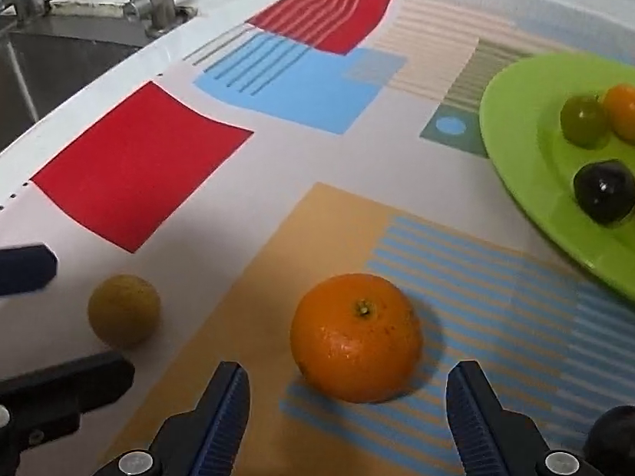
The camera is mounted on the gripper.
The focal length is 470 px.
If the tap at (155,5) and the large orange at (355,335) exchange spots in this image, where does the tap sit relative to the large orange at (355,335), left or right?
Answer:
right
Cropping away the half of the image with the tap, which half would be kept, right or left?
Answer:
right
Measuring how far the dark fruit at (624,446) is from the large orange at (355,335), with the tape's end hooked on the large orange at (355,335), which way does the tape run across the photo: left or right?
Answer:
right
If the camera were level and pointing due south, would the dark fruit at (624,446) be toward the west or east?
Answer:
west
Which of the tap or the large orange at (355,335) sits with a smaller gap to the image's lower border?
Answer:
the large orange
